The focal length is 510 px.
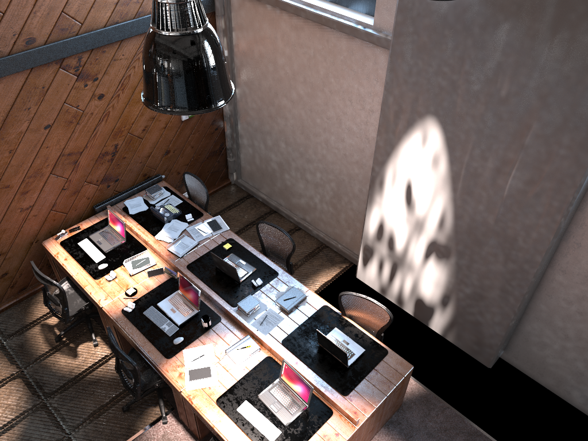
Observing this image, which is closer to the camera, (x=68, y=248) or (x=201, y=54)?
(x=201, y=54)

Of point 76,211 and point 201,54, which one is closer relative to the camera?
point 201,54

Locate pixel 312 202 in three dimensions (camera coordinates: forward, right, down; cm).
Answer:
(702, 26, -24)

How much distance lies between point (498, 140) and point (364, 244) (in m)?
2.28

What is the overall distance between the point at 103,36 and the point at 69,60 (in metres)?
0.44

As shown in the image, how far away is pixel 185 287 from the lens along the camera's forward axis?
532cm

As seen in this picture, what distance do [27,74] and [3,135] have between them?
0.68 meters

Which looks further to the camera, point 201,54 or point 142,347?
point 142,347

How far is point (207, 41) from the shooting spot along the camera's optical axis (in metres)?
2.21

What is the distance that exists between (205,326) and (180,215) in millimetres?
1826

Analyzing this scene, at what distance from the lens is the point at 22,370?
18.4ft

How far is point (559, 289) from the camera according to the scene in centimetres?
486

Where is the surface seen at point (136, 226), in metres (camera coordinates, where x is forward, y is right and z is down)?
(6.29, -1.94, 0.07)

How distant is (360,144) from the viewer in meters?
5.84

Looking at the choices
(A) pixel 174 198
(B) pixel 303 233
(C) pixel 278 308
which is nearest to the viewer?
(C) pixel 278 308

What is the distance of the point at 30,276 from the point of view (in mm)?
6303

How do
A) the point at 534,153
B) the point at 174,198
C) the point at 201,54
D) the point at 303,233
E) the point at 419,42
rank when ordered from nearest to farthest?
the point at 201,54 → the point at 534,153 → the point at 419,42 → the point at 174,198 → the point at 303,233

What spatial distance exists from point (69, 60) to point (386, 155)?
346 centimetres

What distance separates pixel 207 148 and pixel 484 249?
425 centimetres

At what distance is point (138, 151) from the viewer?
6585mm

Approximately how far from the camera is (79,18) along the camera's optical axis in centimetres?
522

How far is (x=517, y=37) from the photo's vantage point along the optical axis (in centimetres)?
371

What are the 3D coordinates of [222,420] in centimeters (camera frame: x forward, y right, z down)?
(445, -63, 175)
